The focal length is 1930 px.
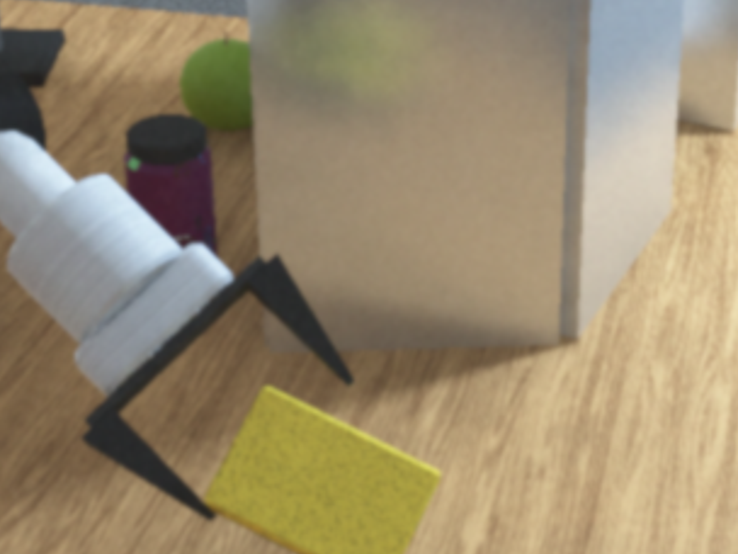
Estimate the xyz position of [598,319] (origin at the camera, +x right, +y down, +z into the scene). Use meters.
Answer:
(0.161, 0.030, 1.349)

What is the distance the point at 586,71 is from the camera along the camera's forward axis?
122.2 centimetres

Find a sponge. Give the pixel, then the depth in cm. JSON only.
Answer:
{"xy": [321, 489], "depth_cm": 101.5}

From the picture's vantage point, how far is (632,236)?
1.395 metres

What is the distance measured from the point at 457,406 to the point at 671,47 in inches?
12.75

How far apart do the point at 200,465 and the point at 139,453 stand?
0.188 meters

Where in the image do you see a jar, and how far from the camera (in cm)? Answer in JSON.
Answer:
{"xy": [173, 178], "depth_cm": 135.2}

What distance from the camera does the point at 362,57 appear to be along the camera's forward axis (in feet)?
3.977

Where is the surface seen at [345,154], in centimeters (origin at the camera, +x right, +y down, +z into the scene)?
(-1.5, -7.9, 124.6)

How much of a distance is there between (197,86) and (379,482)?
637mm

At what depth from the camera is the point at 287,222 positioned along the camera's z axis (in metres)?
1.271

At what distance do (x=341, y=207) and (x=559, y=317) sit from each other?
0.560 ft

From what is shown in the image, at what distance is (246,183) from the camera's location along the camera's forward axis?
153.8cm

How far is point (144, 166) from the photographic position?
4.443 feet

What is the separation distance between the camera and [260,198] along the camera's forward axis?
127.0 cm

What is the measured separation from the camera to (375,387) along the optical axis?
1282mm
